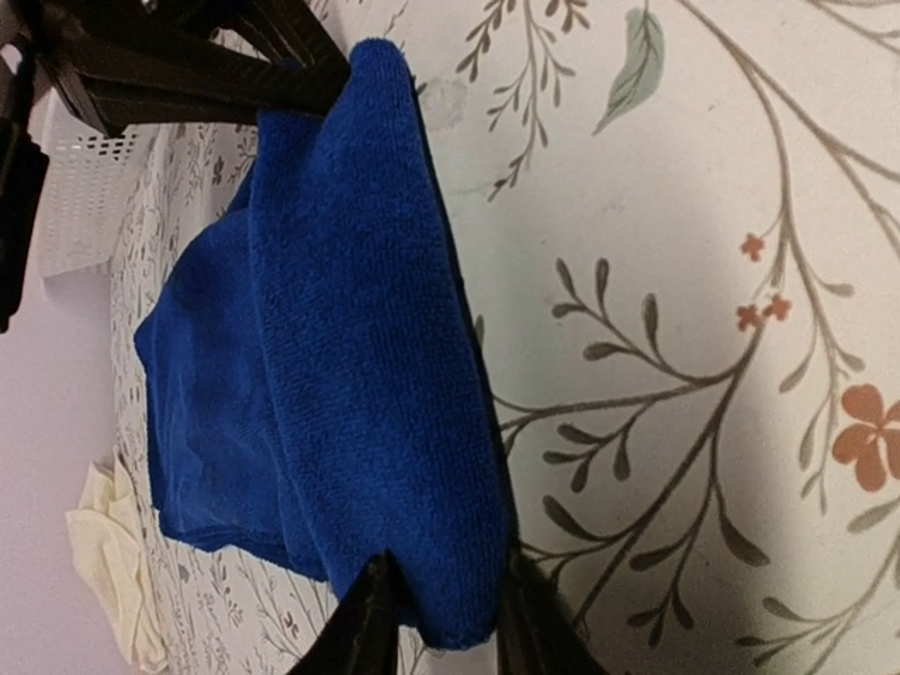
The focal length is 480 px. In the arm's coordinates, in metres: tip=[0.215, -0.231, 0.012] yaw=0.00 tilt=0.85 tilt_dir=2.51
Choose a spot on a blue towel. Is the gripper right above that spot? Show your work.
Blue towel: at (324, 436)
Where the gripper would land: (479, 558)
Gap right in the image ~ -0.021 m
Gap up in the image ~ 0.030 m
Image right, in the arm's axes = (cos(yaw), sin(yaw)) = (cos(0.00), sin(0.00)) = (1.000, 0.000)
Image up, in the arm's axes = (-sin(yaw), cos(yaw)) = (0.000, 1.000)
Move = gap right * image right + gap up * image up = -0.021 * (1.000, 0.000) + 0.030 * (0.000, 1.000) = (-0.021, 0.030) m
Target = tip + move = (0.215, -0.231) + (-0.021, 0.030) = (0.194, -0.201) m
Length of the move = sqrt((-0.021)**2 + 0.030**2) = 0.037 m
Lined up (within 0.02 m)? 0.037 >= 0.02, so no
